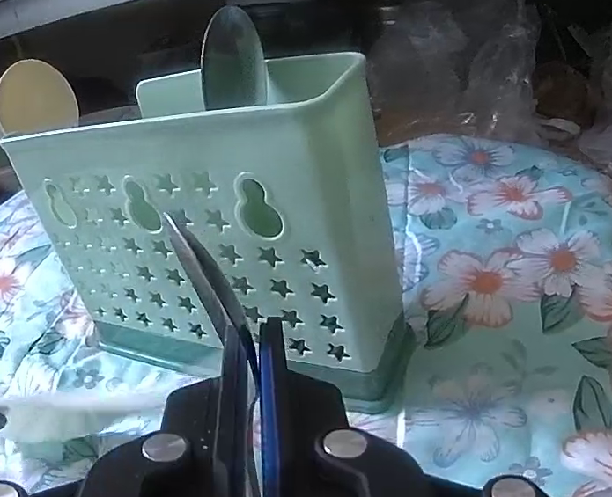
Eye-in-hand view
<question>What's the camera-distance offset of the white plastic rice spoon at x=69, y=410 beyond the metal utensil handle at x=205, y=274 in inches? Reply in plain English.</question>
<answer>4 inches, approximately.</answer>
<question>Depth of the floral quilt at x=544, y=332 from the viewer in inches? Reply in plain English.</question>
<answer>10 inches from the camera.</answer>
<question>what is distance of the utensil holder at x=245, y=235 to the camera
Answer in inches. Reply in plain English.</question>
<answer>Looks like 8 inches.</answer>
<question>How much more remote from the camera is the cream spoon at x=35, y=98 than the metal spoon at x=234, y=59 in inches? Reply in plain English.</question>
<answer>2 inches behind.</answer>
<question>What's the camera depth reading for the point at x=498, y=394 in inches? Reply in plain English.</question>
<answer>Looks like 9 inches.</answer>
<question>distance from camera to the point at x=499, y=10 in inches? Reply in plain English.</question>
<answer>21 inches from the camera.</answer>
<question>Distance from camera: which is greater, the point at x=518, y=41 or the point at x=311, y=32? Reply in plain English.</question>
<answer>The point at x=311, y=32 sits farther back.</answer>
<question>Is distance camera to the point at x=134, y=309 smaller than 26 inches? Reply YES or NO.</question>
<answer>YES</answer>
